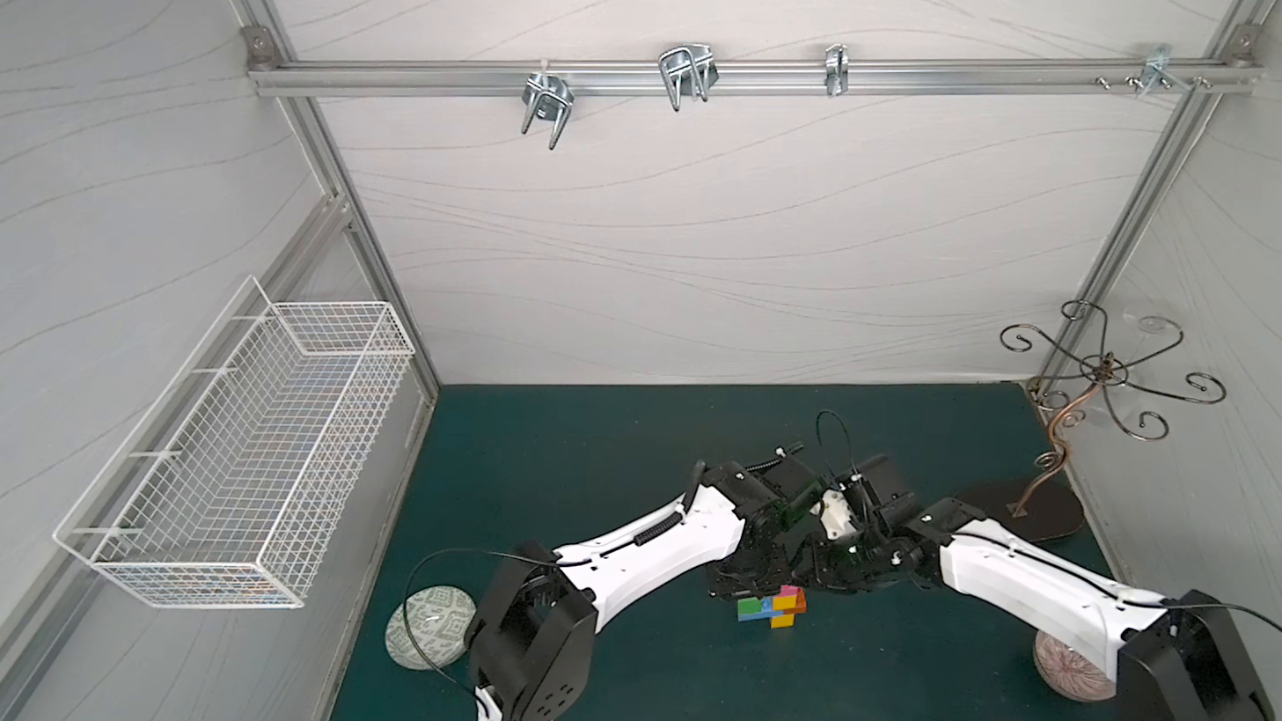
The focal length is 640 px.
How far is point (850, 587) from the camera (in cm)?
78.0
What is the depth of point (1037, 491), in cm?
98.6
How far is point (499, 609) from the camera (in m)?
0.513
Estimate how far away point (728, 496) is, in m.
0.620
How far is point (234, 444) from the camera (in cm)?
71.5
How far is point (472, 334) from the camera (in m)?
1.174
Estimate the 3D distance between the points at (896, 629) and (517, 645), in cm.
60.2
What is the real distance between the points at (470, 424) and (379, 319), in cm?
47.2
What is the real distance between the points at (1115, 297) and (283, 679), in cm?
136.7
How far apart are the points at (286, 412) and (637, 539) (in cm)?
51.3
